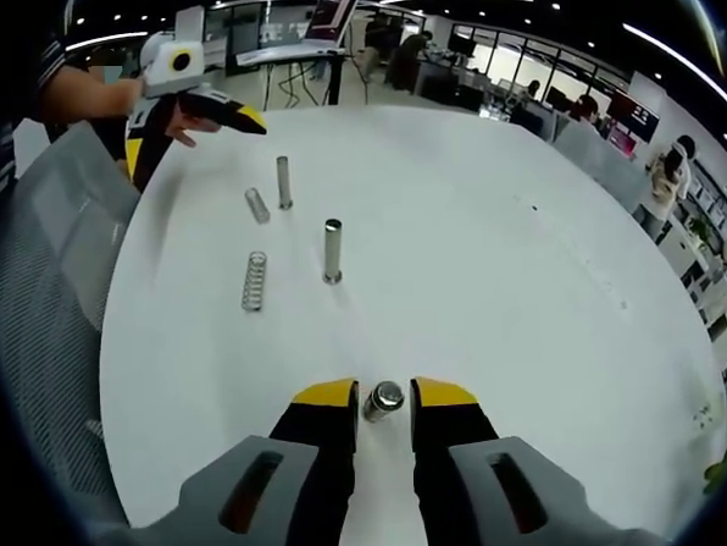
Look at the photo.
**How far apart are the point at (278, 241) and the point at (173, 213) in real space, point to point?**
16.1 centimeters

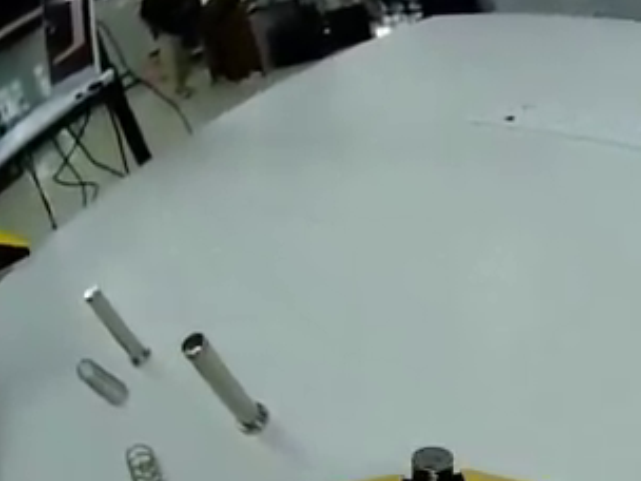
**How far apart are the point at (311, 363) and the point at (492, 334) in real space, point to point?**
9.3 centimeters

